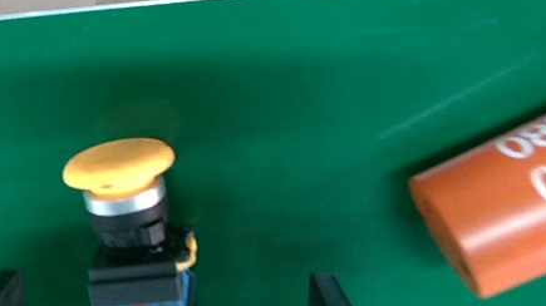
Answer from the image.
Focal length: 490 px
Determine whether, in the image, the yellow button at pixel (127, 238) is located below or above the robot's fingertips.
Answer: above
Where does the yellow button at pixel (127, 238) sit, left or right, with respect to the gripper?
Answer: left
